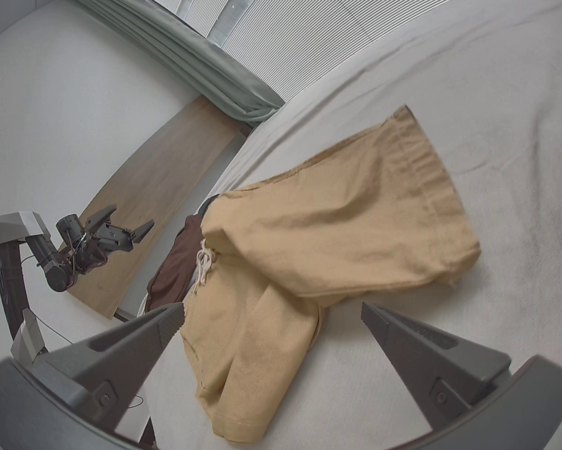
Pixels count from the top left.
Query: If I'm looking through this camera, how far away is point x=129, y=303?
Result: About 740 millimeters.
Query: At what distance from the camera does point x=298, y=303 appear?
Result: About 154 millimeters.
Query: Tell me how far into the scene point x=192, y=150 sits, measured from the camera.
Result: About 1032 millimeters.
